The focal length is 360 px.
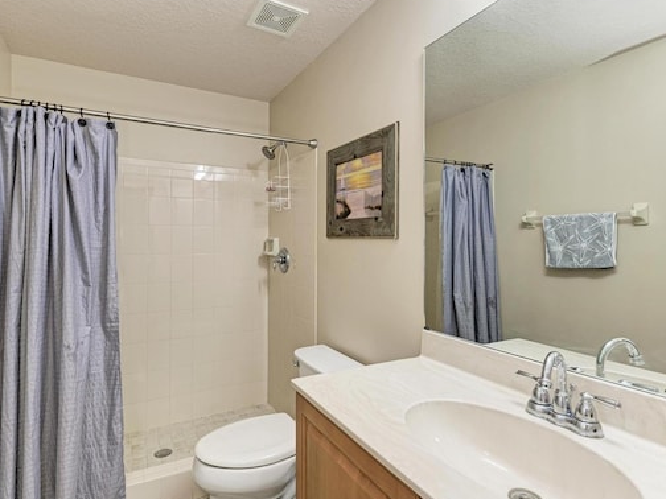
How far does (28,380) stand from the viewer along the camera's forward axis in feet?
4.39

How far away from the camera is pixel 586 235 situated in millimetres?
968

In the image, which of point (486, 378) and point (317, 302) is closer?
point (486, 378)

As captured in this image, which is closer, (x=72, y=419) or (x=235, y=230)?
(x=72, y=419)

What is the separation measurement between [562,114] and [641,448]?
78 cm

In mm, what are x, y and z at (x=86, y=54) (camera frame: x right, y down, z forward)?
(-1370, -1082, 1874)

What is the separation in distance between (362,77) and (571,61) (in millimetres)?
887

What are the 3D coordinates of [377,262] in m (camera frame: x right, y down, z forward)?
(0.19, 0.05, 1.59)

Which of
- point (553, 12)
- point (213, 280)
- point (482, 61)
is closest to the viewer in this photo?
point (553, 12)

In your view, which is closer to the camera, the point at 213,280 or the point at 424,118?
the point at 424,118

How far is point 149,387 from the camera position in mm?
2266

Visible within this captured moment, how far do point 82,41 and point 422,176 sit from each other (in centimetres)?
185

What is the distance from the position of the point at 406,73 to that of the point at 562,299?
0.97 meters

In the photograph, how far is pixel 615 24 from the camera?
0.90 m

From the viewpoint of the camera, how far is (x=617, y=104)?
0.88m

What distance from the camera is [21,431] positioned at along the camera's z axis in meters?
1.36

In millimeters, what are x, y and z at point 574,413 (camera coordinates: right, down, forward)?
(533, 365, 860)

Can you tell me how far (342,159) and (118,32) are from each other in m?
1.28

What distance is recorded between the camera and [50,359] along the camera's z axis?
1450 mm

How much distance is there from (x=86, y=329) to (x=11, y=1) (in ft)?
4.74

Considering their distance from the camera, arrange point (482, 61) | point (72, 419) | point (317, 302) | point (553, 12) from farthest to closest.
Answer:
point (317, 302), point (72, 419), point (482, 61), point (553, 12)

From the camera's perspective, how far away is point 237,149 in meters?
2.53

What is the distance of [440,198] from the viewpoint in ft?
4.36
